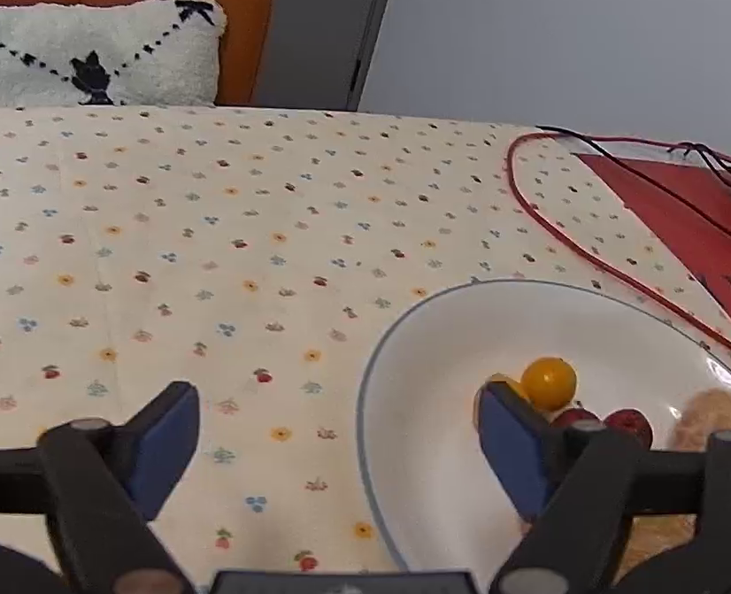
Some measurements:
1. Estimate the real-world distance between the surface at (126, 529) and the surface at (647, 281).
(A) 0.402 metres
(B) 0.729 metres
A
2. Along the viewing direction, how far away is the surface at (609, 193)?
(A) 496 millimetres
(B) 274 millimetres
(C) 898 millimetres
A
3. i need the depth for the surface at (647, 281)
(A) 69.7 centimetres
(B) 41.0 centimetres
B
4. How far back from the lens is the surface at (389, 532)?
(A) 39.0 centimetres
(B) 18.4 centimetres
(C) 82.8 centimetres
B
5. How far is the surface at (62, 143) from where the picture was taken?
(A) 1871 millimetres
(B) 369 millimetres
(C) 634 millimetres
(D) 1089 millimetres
B
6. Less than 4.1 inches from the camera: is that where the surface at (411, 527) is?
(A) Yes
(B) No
B
